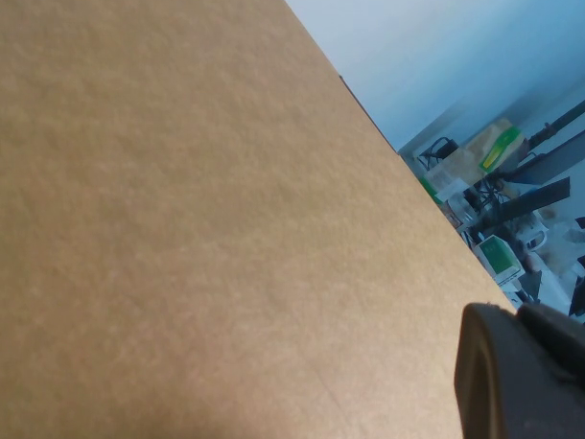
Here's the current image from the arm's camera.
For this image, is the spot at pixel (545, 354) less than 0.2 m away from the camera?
yes
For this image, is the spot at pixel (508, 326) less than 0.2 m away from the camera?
yes
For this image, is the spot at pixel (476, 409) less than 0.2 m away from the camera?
yes
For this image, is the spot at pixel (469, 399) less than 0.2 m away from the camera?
yes
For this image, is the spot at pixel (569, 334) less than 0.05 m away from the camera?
no
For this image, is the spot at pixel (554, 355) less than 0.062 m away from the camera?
no
